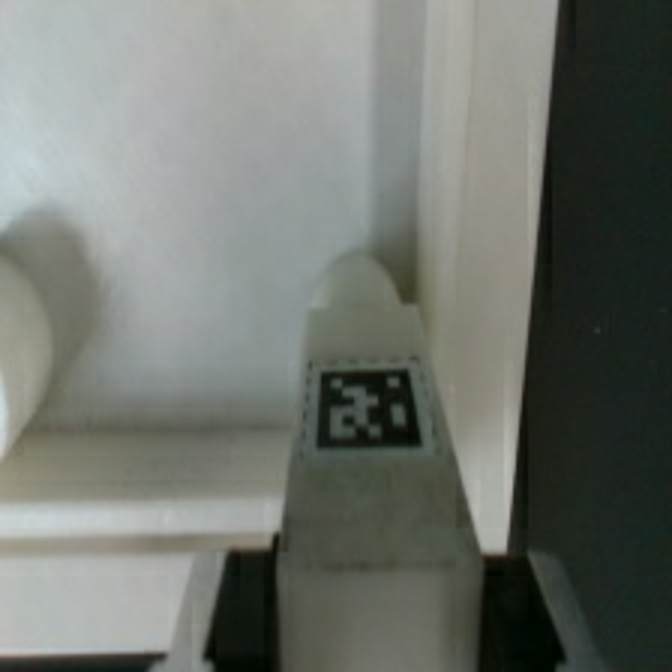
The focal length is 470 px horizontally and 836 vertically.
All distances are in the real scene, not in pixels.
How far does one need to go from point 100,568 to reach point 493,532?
119 millimetres

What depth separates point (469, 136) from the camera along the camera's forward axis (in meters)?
0.122

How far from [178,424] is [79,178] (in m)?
0.053

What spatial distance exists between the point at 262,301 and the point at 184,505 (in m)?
0.043

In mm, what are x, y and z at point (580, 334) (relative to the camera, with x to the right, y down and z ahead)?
(84, 1, 166)

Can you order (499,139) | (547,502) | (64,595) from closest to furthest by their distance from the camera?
(499,139)
(64,595)
(547,502)

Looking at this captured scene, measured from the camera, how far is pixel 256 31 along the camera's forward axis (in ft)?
0.454

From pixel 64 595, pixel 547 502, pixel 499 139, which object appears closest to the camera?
pixel 499 139

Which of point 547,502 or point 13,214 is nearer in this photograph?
point 13,214

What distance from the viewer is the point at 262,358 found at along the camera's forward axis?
0.159 meters

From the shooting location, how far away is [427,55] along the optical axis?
0.141 m

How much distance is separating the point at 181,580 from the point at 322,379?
0.078 metres

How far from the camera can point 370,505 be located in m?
0.071

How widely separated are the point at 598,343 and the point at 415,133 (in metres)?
0.080

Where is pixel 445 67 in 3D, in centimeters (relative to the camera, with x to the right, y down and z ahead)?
(2.6, -3.7, 11.8)

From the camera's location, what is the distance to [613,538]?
0.184 metres

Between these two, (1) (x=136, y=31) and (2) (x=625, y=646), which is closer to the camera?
(1) (x=136, y=31)

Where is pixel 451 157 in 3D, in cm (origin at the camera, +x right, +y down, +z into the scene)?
(2.9, -2.5, 12.2)

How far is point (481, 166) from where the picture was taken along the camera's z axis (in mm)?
123

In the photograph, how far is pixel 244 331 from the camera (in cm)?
15.7

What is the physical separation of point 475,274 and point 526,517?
78 millimetres

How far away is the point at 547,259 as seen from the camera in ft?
0.524
